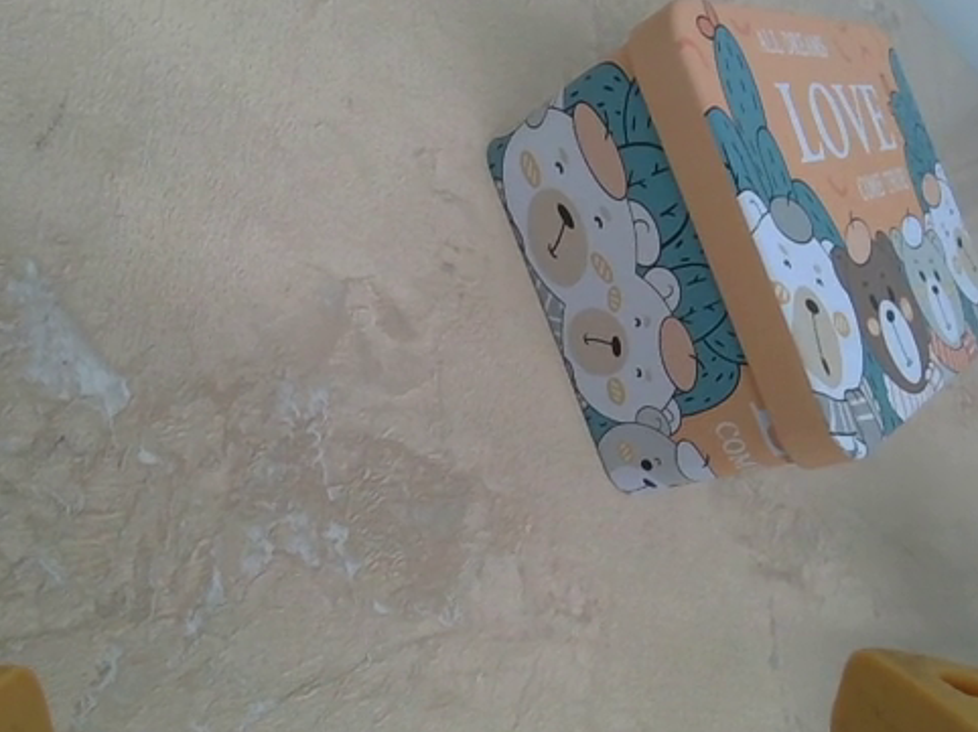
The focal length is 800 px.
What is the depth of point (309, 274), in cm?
20.0
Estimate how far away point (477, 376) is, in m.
0.228
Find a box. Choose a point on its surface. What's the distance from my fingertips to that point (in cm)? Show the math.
Where the fingertips would meet: at (443, 704), depth ≈ 9.3 cm
Box: at (729, 201), depth ≈ 19.8 cm
Forward = object depth − fingertip depth = 19.8 − 9.3 = 10.5 cm
Right of the fingertips ≈ 7.3 cm
Down from the fingertips ≈ -8.6 cm
Distance = √(forward² + right² + down²) = √(10.5² + 7.3² + (-8.6)²) = 15.4 cm
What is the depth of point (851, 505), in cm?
35.0
